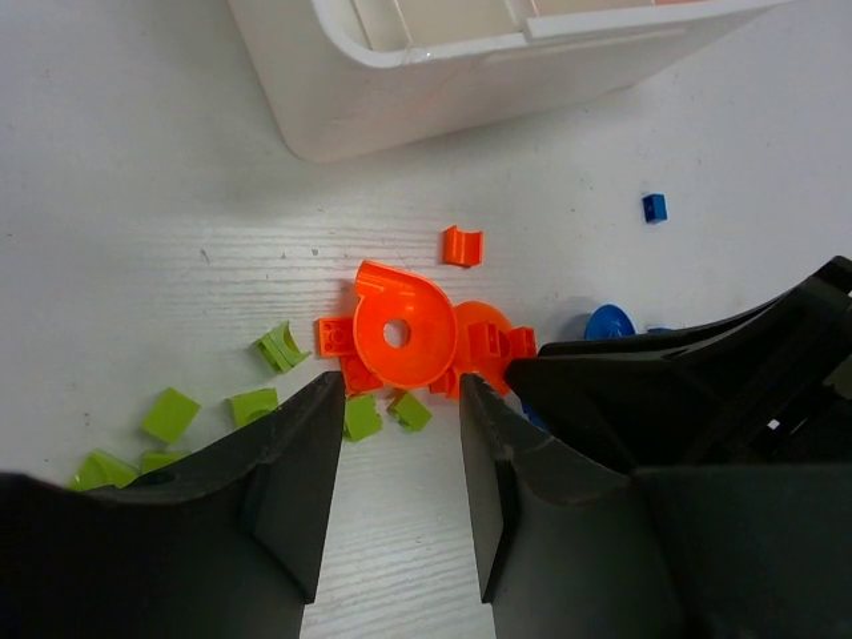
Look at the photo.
| Euclidean distance to the green brick seen at (x=173, y=413) from fingertips (millimeters) | 86 |
